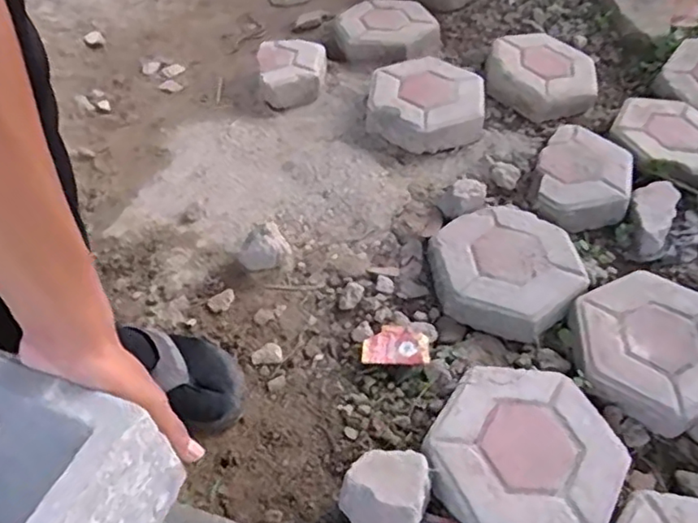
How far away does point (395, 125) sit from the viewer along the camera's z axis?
1.020m

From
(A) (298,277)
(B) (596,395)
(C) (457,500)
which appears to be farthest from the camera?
(A) (298,277)

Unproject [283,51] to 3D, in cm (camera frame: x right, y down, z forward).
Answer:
(-12.6, -40.4, 118.6)

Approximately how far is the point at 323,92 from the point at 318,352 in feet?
1.878

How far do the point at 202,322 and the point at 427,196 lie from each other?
39.4 cm

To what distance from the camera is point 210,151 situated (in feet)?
3.473

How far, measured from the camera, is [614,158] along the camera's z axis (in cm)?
98.2

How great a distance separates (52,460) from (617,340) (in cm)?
64.4

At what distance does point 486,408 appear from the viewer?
67.5 cm

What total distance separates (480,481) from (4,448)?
0.427 meters

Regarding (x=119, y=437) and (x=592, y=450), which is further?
(x=592, y=450)

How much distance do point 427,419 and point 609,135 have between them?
646 millimetres

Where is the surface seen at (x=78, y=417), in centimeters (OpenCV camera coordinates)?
(-16.8, 9.7, 39.1)

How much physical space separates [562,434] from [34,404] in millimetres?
516

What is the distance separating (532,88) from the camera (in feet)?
3.544

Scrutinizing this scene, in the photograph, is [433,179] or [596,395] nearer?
[596,395]

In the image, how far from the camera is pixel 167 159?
1.064 meters

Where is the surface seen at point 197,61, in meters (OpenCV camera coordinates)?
(-0.312, -0.414, 1.282)

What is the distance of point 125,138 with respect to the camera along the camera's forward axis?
3.632 ft

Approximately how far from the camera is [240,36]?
1345 millimetres

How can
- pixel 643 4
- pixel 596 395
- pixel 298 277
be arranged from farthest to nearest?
pixel 643 4 → pixel 298 277 → pixel 596 395

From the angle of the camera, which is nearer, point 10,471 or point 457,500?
point 10,471

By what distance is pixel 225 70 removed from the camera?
125.7cm
